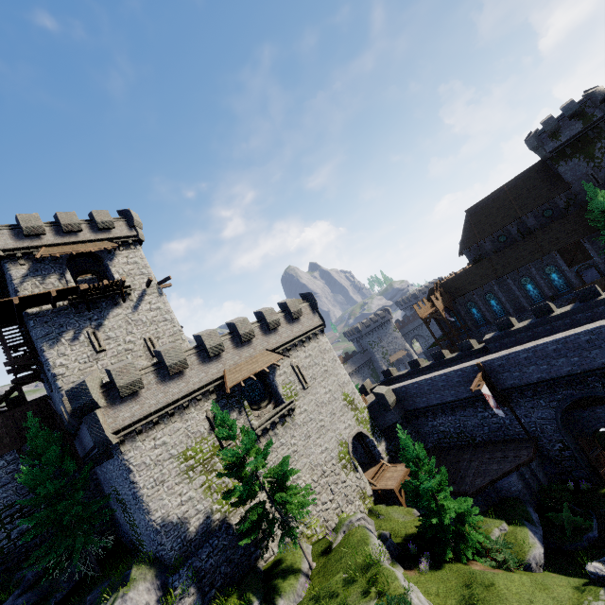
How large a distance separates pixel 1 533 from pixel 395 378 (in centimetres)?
3620

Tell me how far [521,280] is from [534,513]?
3256cm

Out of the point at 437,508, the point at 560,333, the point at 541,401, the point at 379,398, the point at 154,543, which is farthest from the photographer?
the point at 379,398

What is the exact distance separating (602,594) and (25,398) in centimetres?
3962

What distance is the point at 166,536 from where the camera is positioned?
1680 centimetres

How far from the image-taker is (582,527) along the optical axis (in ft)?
61.3

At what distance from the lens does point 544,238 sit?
40.2 m

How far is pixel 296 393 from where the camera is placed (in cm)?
2580

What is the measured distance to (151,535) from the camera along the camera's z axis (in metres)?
16.7

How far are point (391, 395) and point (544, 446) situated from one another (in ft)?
39.8

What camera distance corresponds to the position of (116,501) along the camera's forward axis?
22.0 m

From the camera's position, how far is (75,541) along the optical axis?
771 inches

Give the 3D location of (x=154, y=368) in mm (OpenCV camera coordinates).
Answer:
(-9667, 4293, 19766)

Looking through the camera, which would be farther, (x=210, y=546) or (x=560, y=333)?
(x=560, y=333)

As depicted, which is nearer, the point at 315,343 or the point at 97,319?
the point at 97,319

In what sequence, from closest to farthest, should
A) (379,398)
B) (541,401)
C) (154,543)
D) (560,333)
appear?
(154,543), (560,333), (541,401), (379,398)

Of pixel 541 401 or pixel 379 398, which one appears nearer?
pixel 541 401

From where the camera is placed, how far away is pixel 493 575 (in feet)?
50.3

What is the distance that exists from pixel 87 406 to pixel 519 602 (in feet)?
77.2

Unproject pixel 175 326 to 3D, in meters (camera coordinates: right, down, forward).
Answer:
(-11.70, 2.22, 27.84)

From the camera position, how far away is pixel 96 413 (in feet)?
55.3

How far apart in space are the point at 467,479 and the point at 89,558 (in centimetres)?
2769

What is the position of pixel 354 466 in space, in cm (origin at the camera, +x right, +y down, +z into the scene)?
(442, 1406, 2594)
